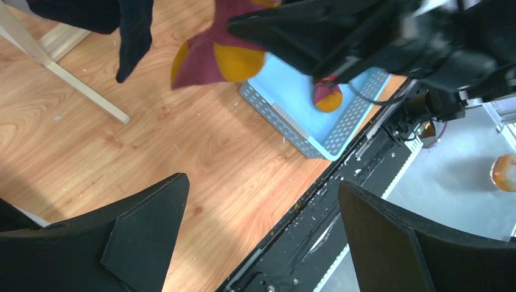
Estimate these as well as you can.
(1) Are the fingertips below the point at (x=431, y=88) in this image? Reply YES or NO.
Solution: YES
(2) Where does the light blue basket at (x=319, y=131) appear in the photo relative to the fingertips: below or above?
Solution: above
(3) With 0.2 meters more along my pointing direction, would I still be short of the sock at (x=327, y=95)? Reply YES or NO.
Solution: YES
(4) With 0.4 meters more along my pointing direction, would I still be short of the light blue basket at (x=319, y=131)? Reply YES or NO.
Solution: NO
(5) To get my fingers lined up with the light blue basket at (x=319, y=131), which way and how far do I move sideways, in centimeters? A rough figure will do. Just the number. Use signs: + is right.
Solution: 11
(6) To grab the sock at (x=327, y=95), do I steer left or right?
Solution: right
